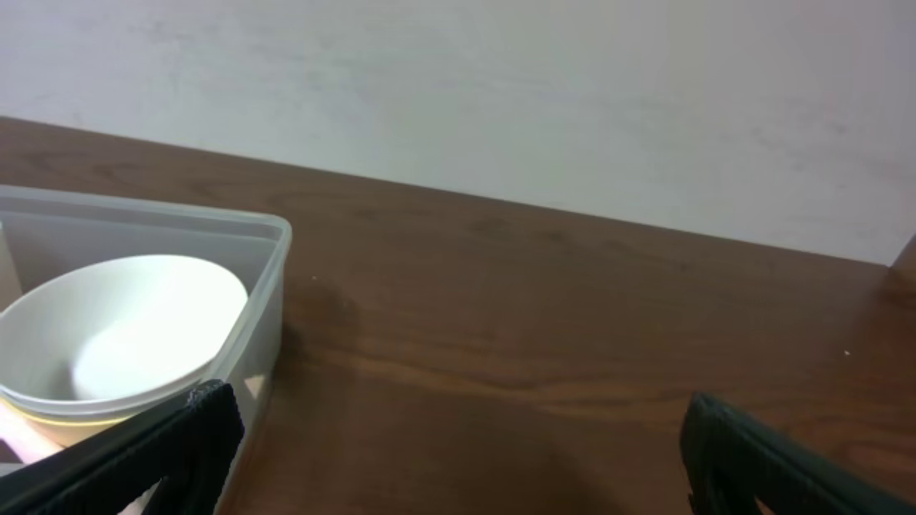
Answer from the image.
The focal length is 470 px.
What's the distance from my viewpoint to the white bowl at pixel column 112, row 335?
About 25.6 centimetres.

Does the white bowl at pixel column 112, row 335 appear on the right-hand side relative to the gripper?
No.

